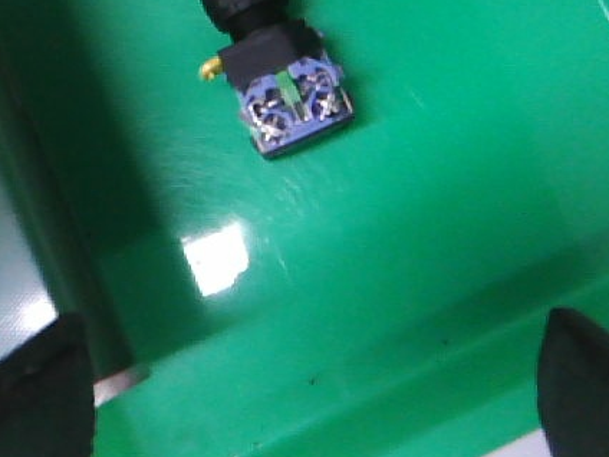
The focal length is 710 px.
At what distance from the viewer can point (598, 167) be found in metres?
0.250

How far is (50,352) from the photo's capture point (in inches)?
3.87

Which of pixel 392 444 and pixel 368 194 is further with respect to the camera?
pixel 368 194

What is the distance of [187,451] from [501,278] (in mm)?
124

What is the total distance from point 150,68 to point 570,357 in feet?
0.637

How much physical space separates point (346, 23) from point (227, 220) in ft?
0.275

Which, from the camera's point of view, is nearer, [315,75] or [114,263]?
[315,75]

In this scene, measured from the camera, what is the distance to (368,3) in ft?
0.832

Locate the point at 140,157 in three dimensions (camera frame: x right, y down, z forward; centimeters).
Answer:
(-5.9, -2.5, 25.2)

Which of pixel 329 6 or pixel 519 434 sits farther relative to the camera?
pixel 329 6

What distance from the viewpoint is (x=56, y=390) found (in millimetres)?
99

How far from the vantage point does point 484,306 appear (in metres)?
0.248

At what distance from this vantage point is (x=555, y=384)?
108 millimetres

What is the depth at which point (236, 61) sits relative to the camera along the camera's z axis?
0.224 metres

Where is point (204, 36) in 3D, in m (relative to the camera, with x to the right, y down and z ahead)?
(-0.037, -0.070, 0.255)

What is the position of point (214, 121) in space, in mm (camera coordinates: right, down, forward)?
(-32, -39, 254)

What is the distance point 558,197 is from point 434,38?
7.2cm

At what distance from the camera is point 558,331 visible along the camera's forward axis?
107 millimetres

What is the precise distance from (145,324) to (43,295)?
0.222 feet

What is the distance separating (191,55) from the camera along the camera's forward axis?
0.255 m

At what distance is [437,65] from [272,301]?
0.338ft
